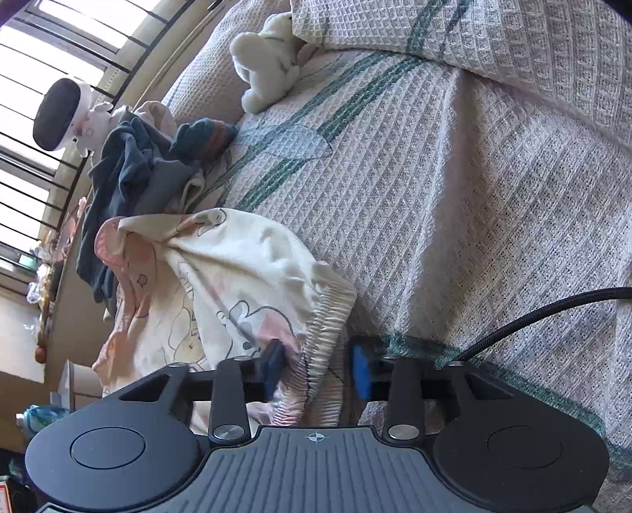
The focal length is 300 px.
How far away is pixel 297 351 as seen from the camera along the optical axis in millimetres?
127

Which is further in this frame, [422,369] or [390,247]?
[390,247]

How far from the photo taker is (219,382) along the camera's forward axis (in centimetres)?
7.5

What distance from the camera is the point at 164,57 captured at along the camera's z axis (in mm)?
861

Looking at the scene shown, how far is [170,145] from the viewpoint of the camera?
329 millimetres

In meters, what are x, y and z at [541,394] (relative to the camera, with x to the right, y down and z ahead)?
(0.089, 0.053, 0.083)

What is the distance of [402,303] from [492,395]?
5.8cm

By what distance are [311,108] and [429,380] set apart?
23.2cm

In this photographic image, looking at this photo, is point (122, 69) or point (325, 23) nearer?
point (325, 23)

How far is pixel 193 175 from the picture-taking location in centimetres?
32.1

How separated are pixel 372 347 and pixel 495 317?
0.177 ft

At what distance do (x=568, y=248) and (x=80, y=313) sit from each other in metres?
1.298

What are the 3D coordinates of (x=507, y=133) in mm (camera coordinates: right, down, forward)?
(92, -60, 113)

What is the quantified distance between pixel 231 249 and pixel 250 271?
0.126ft

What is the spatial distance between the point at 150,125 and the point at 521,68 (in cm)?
39.9

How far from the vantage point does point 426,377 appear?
0.255 ft

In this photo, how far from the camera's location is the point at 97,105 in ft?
1.849

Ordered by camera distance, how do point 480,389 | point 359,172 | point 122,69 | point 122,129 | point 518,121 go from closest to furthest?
point 480,389
point 518,121
point 359,172
point 122,129
point 122,69

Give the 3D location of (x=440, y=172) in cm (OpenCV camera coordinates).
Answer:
(5.5, -3.8, 12.1)

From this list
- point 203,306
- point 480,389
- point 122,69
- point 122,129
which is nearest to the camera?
point 480,389

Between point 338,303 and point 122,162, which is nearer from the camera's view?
point 338,303

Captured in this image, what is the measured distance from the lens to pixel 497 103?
119 mm

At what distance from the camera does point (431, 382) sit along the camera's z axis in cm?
7.6
